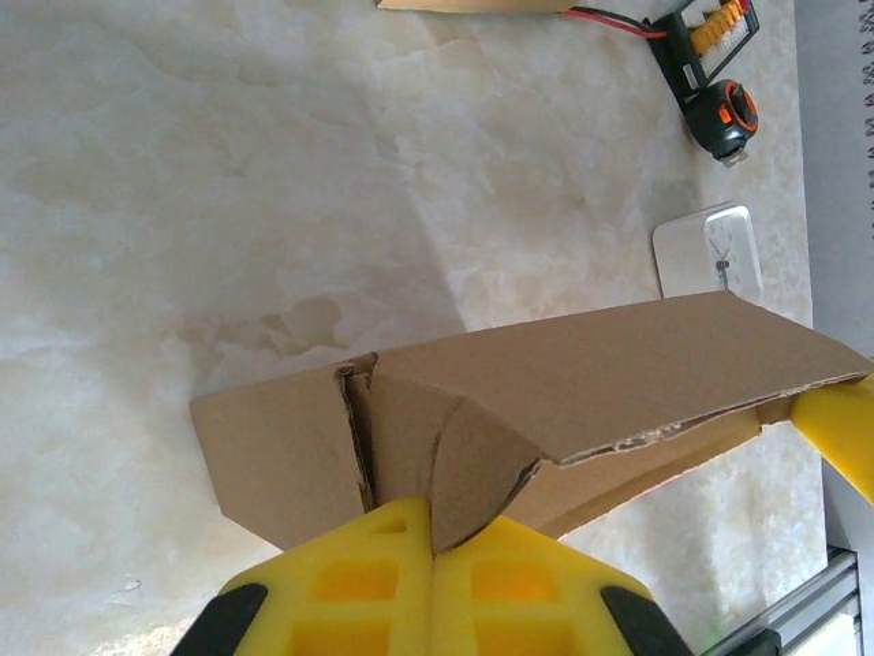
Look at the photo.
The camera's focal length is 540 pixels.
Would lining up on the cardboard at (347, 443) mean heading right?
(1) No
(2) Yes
(1)
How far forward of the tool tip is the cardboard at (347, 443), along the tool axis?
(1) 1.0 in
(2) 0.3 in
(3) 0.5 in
(1)
